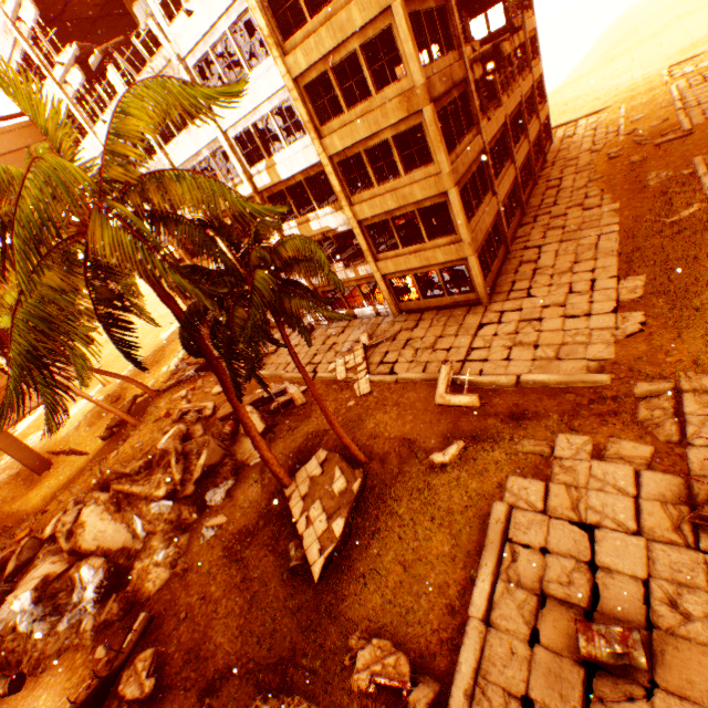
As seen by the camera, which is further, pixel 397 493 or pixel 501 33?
pixel 501 33

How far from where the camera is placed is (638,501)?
7516 millimetres

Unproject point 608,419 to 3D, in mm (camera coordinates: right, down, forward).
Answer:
(7046, 1819, 9781)

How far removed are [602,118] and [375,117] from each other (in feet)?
96.6

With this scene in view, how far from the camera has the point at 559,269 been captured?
16.5 meters

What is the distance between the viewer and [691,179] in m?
17.1

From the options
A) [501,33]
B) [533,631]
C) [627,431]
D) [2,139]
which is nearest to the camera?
[533,631]

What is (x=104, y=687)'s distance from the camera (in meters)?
9.52

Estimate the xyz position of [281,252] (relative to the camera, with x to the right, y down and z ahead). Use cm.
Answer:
(-176, -246, 859)

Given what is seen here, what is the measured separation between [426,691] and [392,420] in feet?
26.3

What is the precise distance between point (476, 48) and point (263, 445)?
20142mm

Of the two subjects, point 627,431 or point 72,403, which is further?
point 72,403

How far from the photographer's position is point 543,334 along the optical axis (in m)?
13.7

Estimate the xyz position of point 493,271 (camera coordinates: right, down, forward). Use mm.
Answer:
(7147, -4209, 18078)

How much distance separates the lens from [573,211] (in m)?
20.3

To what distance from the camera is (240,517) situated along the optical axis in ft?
42.9

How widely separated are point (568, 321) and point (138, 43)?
73.4ft

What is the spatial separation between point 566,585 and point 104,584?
14330 mm

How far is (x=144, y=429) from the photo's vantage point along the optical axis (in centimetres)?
2100

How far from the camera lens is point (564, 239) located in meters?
18.4

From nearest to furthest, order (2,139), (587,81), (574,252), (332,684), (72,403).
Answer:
1. (332,684)
2. (574,252)
3. (2,139)
4. (72,403)
5. (587,81)

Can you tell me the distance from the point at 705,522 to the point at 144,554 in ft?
53.6

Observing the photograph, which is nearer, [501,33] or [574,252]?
[574,252]
